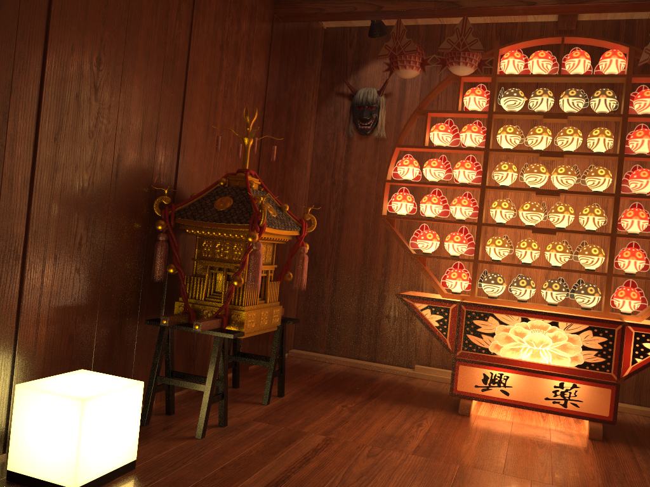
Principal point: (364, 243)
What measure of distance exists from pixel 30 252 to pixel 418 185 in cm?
216

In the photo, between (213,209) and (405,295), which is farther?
(405,295)

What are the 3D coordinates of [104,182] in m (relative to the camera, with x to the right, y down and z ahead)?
(-1.08, -0.25, 2.34)

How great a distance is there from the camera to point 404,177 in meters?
3.48

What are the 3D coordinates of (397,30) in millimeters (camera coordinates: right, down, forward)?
(186, -1210, 3187)

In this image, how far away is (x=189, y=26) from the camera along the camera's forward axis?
9.10 feet

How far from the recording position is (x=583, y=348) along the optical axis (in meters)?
2.99

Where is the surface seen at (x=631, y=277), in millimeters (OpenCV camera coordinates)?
(1455, 185, 3051)

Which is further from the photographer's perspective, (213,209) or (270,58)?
(270,58)

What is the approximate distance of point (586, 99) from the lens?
323cm

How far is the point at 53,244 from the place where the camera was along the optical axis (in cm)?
212

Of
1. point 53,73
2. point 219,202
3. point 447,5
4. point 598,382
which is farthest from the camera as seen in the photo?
point 447,5

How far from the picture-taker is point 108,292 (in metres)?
2.42

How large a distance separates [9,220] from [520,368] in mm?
2502

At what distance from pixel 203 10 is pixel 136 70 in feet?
2.01

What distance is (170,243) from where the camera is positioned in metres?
2.62

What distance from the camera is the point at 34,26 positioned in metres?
1.96

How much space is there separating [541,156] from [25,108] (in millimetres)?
2532

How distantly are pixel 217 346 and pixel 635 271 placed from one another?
2.23 metres

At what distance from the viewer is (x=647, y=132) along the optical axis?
3.05 metres

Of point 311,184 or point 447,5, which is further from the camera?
point 311,184

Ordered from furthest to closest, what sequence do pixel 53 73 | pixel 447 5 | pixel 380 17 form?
pixel 380 17 → pixel 447 5 → pixel 53 73

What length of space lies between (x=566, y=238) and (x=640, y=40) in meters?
1.37
